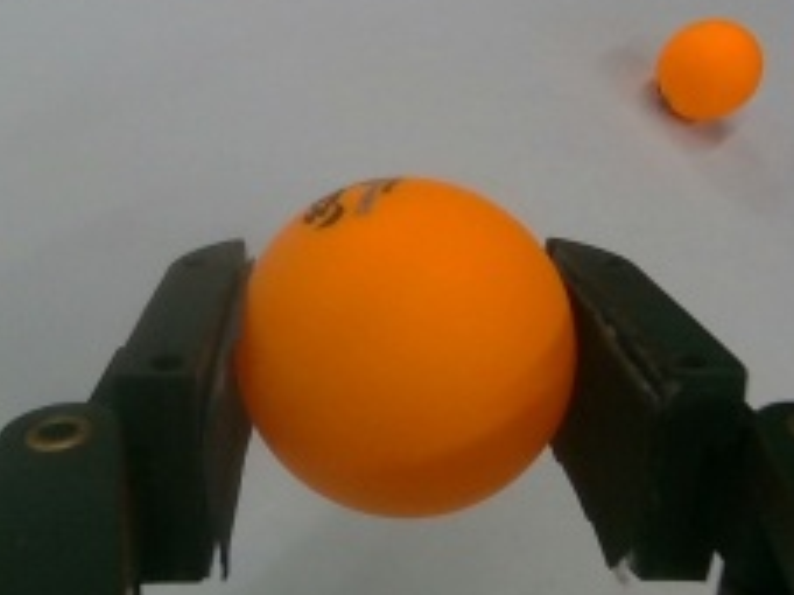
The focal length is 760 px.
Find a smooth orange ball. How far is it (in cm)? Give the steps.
Location: (711, 64)
Edges: (675, 34), (744, 104)
Apparent size = sqrt((744 - 675)**2 + (104 - 34)**2) = 98 px
Physical size ~ 3.9 cm
Distance from the camera = focal length * physical size / apparent size = 760 * 3.9 / 98 = 30.2 cm
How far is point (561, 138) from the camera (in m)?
0.295
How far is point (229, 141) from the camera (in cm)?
25.0
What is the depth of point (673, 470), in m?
0.066
